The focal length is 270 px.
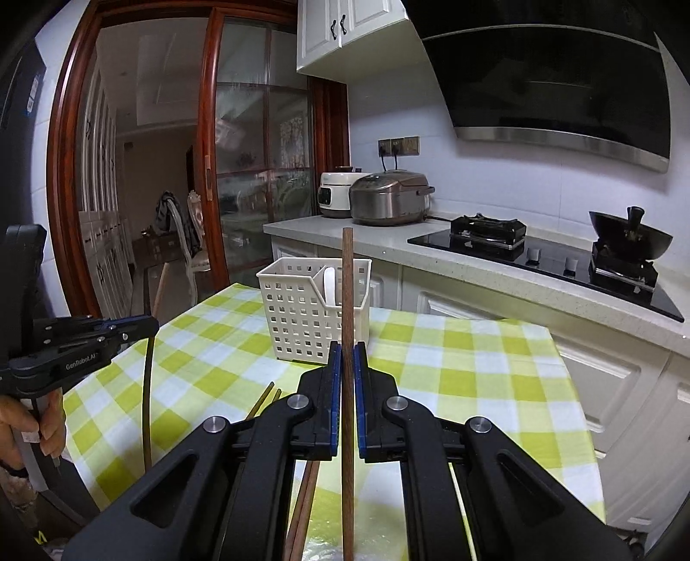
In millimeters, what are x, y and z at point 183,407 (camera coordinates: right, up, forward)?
(-231, -172, 297)

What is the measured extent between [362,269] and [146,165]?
564.7 centimetres

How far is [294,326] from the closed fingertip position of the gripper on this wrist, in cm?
25.9

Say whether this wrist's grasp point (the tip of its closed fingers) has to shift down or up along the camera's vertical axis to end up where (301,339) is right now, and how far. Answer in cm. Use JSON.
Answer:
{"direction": "down", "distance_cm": 4.2}

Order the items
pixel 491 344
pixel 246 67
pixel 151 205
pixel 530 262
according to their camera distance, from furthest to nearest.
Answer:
pixel 151 205
pixel 246 67
pixel 530 262
pixel 491 344

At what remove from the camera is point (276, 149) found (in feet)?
4.275

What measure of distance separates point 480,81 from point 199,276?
259.8 centimetres

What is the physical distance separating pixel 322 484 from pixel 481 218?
2.737 ft

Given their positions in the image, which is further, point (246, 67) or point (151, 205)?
point (151, 205)

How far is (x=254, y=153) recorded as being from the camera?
48.16 inches

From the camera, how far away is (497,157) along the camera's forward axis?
34.26 inches

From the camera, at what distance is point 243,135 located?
3.745ft

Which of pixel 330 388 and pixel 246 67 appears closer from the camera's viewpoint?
pixel 330 388

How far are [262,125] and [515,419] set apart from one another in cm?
154.5

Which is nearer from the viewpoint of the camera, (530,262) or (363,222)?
(530,262)

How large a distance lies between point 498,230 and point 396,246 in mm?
310

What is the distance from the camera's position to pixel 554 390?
286 millimetres

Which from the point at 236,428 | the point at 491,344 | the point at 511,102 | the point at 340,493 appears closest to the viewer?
the point at 236,428

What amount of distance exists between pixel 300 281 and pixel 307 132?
1412mm

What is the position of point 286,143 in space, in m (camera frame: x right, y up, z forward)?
(-0.346, 0.810, 1.334)

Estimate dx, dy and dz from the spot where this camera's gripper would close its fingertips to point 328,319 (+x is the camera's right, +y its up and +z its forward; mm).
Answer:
(-26, -9, 227)

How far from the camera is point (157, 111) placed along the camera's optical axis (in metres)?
2.787

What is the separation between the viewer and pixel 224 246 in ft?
4.113

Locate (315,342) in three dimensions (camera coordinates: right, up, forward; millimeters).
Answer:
(-46, -83, 378)

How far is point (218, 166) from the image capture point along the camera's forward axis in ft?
3.630

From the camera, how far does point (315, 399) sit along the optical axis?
81 millimetres

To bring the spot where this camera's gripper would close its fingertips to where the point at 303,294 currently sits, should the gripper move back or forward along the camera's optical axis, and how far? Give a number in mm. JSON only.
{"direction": "forward", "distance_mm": 221}
